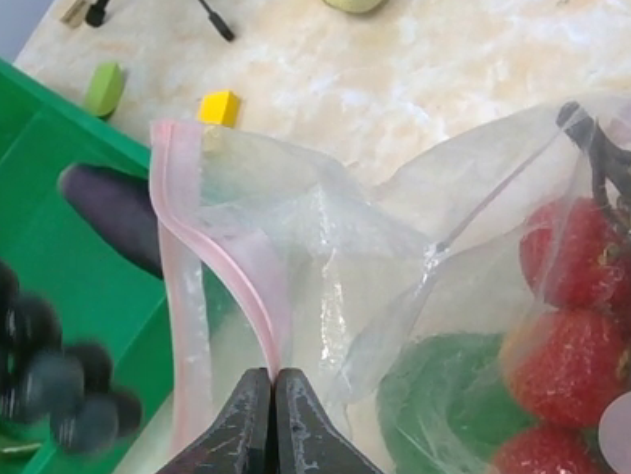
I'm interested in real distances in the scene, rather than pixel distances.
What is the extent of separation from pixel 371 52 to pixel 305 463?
15.89 inches

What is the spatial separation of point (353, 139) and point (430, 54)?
0.070 m

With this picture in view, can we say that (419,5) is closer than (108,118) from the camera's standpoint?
Yes

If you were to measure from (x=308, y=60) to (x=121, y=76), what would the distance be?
191 millimetres

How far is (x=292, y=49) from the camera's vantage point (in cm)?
50.6

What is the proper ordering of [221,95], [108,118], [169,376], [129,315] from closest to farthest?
[169,376], [129,315], [221,95], [108,118]

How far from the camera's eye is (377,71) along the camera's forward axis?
45.2 centimetres

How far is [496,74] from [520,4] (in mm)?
51

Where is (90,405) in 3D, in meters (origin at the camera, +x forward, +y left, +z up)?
(0.181, 0.060, -0.045)

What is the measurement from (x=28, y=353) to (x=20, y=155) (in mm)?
492

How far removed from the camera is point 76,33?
683mm

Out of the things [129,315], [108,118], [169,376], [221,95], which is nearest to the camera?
[169,376]

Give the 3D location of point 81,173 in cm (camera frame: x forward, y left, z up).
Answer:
(49.0, 16.6, 4.4)

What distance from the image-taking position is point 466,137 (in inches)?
14.63

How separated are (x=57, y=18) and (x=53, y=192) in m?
0.245

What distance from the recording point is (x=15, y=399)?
178 mm

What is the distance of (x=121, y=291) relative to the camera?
1.545ft

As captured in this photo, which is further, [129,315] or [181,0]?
[181,0]

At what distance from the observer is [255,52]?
526 millimetres

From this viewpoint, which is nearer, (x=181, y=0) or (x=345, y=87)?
(x=345, y=87)

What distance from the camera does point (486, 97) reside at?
400 millimetres

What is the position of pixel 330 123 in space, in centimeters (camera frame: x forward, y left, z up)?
(45.1, -0.9, 7.2)

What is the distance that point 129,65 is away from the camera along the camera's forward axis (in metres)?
0.606
